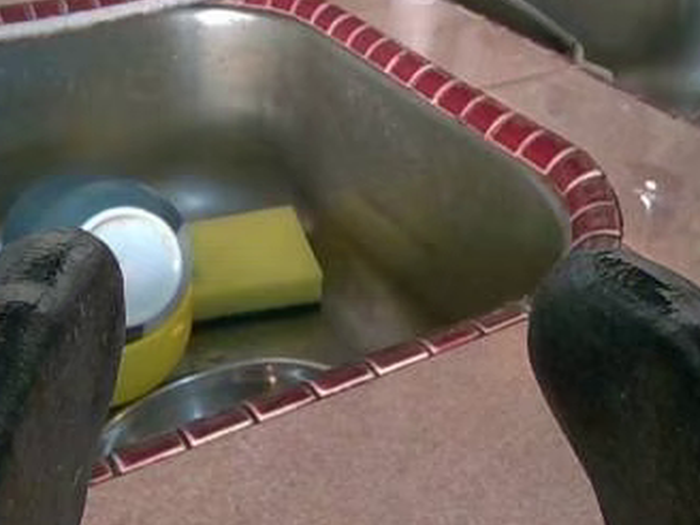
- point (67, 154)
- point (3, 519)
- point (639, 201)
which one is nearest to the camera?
point (3, 519)

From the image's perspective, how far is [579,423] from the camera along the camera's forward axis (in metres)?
0.098

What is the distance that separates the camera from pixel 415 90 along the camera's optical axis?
433 mm

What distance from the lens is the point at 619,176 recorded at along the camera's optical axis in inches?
14.07

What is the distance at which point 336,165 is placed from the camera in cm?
51.2

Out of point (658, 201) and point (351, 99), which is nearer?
point (658, 201)

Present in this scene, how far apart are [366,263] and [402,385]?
0.263 meters

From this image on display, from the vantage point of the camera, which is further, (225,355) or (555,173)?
(225,355)

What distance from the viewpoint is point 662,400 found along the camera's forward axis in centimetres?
8.0

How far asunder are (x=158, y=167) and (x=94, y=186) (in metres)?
0.154

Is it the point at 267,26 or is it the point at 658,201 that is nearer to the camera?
the point at 658,201

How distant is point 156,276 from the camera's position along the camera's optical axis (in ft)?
1.279

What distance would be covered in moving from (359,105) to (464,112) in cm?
8.2

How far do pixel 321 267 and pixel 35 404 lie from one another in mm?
458

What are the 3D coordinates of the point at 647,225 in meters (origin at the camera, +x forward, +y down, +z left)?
(0.328, -0.014, -0.109)

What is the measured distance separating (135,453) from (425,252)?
0.864 feet

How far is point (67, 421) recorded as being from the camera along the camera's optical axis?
0.079 m

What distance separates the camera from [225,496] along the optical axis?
0.213 metres

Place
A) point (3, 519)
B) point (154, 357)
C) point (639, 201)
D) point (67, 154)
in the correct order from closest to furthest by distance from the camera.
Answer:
point (3, 519), point (639, 201), point (154, 357), point (67, 154)

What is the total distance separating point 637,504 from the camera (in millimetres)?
87

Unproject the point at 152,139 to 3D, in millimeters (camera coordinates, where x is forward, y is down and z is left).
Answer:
(537, -79, 126)

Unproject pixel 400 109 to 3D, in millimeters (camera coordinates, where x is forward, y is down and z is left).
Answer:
(447, -80, -25)

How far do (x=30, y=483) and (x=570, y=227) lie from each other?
30.1cm
